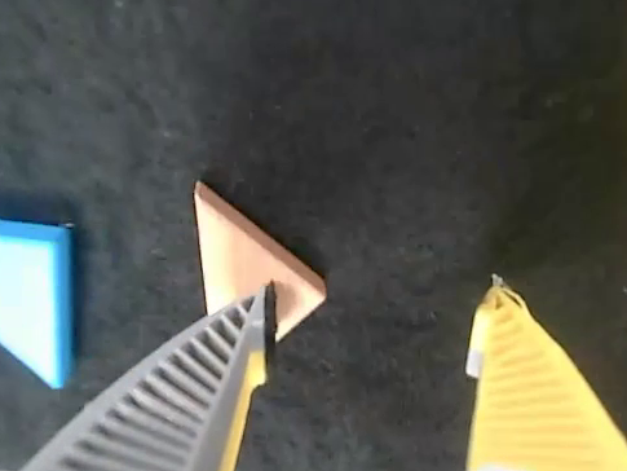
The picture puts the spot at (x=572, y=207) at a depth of 0.12 m.
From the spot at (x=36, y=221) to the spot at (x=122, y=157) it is 0.02 m.
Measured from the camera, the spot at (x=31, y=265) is 0.11 m away.
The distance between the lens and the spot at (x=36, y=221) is 0.11 m.
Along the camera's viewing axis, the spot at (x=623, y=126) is 0.11 m out.
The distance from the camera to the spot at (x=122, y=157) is 0.11 m.
